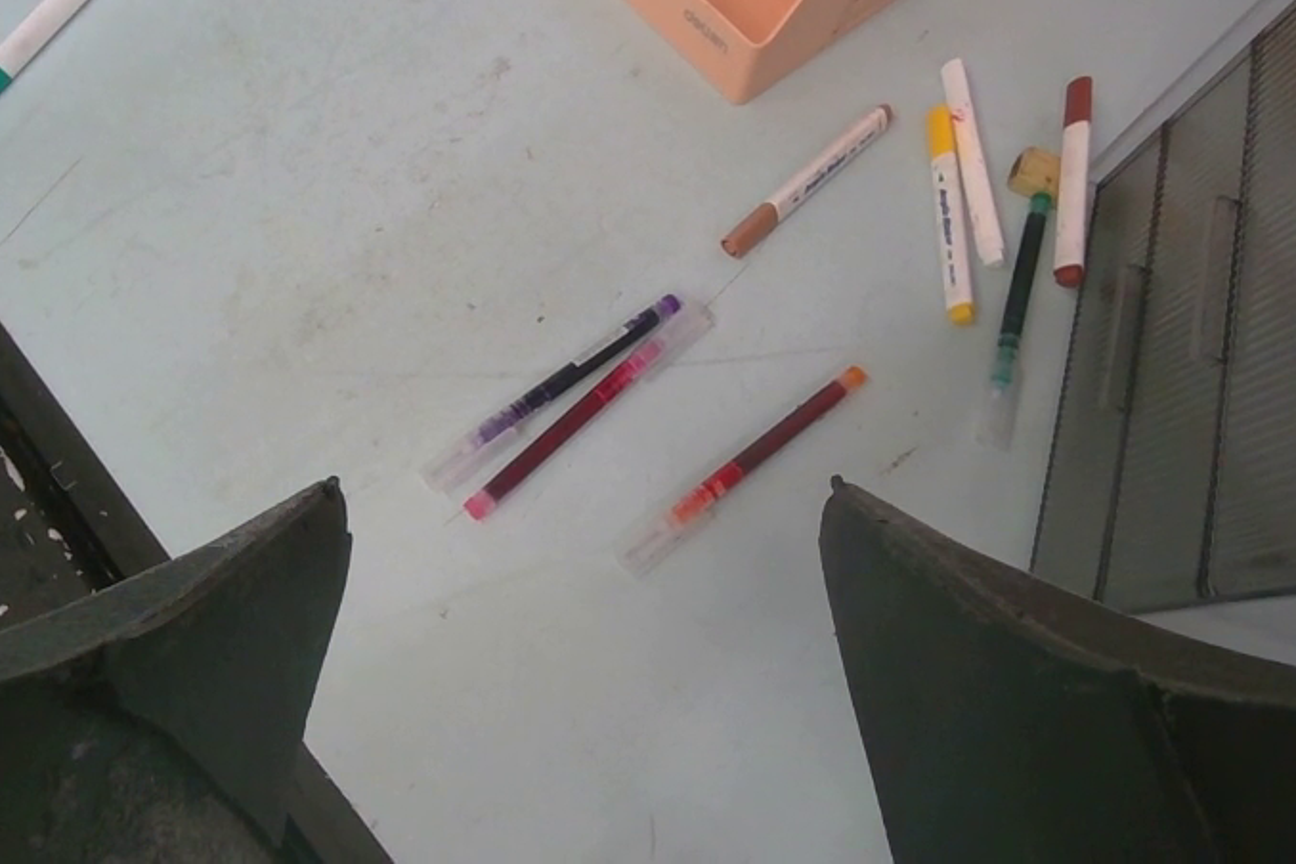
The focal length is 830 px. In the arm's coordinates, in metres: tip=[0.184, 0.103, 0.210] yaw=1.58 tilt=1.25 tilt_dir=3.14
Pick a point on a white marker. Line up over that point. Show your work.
White marker: at (975, 171)
Where the gripper would land: (560, 617)
Gap right in the image ≈ 0.206 m
Gap up in the image ≈ 0.220 m
Image right, in the arm's axes = (cos(yaw), sin(yaw)) = (cos(1.58), sin(1.58)) = (-0.009, 1.000)
Image up, in the arm's axes = (-sin(yaw), cos(yaw)) = (-1.000, -0.009)
Move = gap right × image right + gap up × image up = 0.206 × (-0.009, 1.000) + 0.220 × (-1.000, -0.009) = (-0.222, 0.204) m
Goal = tip + move = (0.184, 0.103) + (-0.222, 0.204) = (-0.038, 0.307) m
Distance to move = √((-0.222)² + 0.204²) = 0.301 m
Already lined up (within 0.02 m)? 0.301 ≥ 0.02, so no
